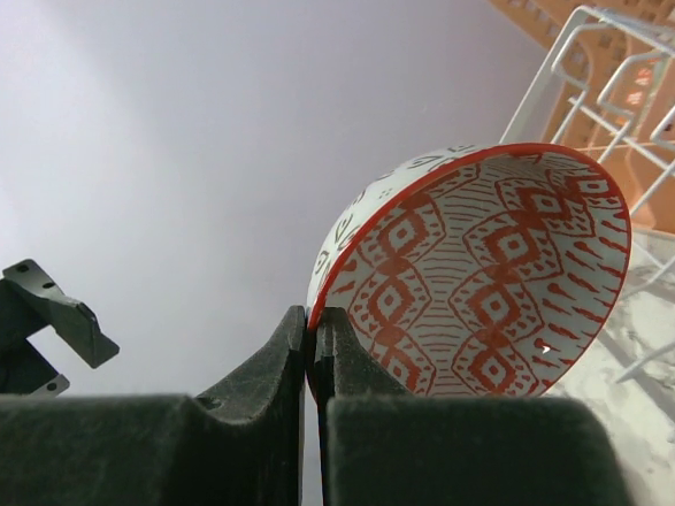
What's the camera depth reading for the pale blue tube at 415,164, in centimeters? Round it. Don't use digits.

Not in frame.

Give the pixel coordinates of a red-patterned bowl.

483,271

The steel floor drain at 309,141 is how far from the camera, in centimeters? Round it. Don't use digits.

Steel floor drain not visible.

